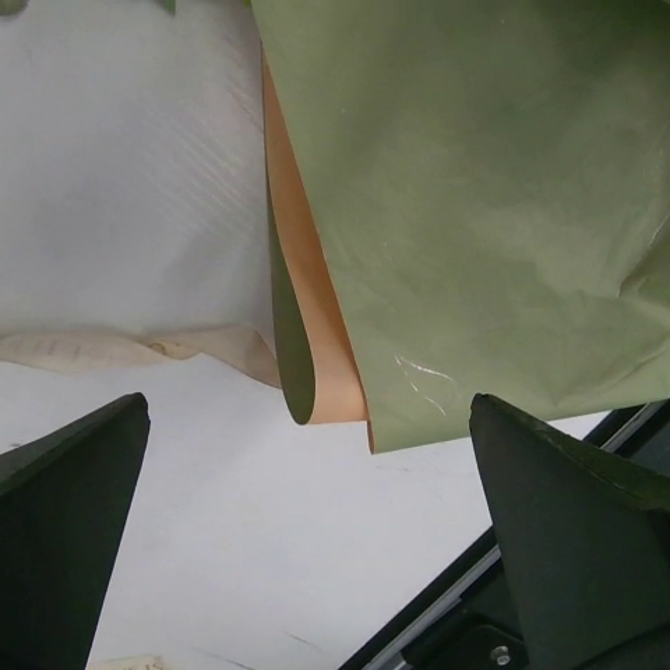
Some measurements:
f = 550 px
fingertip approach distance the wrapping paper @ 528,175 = 5.1 in
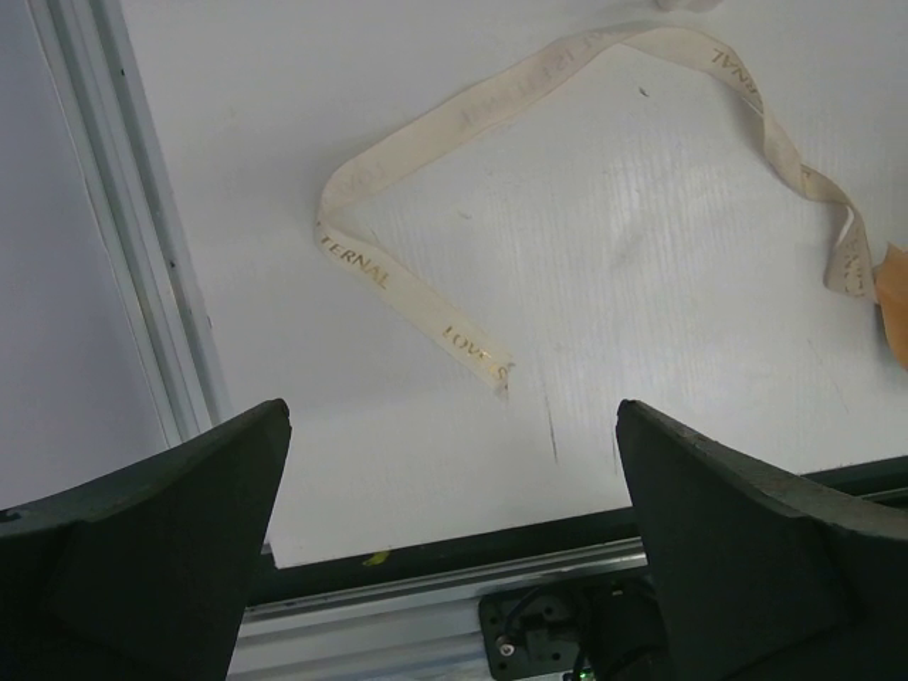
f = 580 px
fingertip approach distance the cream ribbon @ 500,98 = 9.7 in
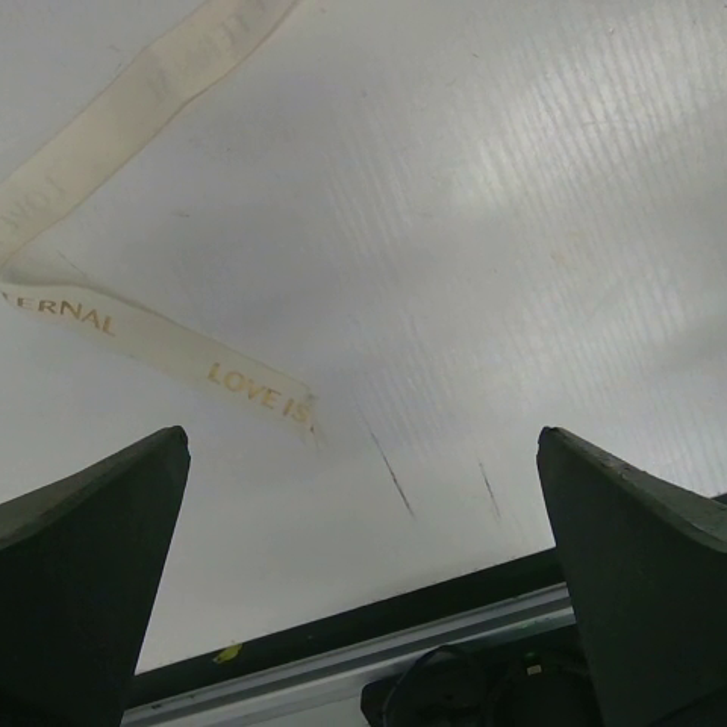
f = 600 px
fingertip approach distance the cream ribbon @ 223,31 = 6.4 in
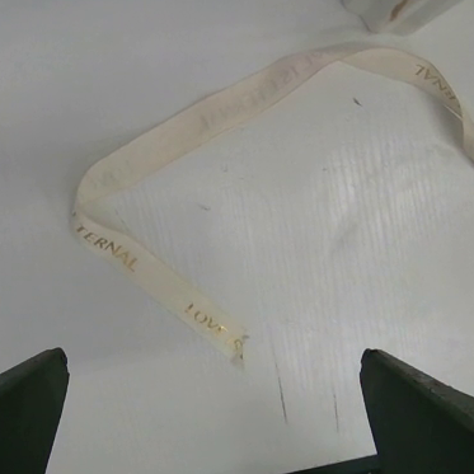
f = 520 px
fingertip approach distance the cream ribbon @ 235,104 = 9.5 in
